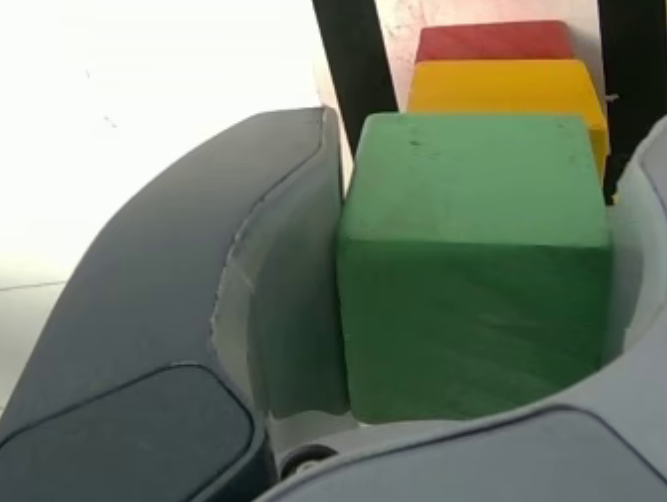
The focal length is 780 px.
**How far back from the lens is the surface at [542, 18]?
A. 9 centimeters B. 22 centimeters C. 14 centimeters**
B

**The surface at [542, 18] from the surface at [277, 52], distance?
A. 8 centimeters B. 12 centimeters C. 5 centimeters**
A

**Roughly how far is the surface at [22, 34] from the surface at [478, 50] in the actual scene?
A. 32 centimeters B. 14 centimeters**
B

